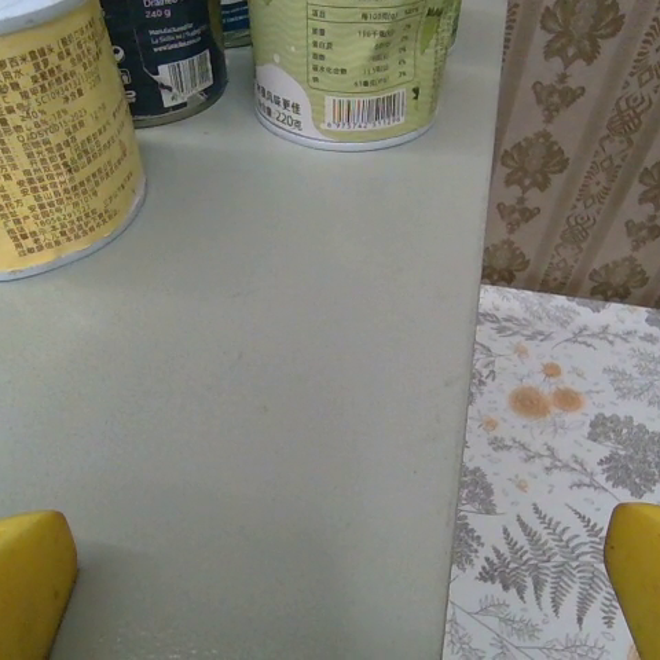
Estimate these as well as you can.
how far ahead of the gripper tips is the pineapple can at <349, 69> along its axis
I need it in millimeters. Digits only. 123
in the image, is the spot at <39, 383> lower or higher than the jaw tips higher
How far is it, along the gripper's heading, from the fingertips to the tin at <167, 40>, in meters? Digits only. 0.14
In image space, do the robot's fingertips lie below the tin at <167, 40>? yes
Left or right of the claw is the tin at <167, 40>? left
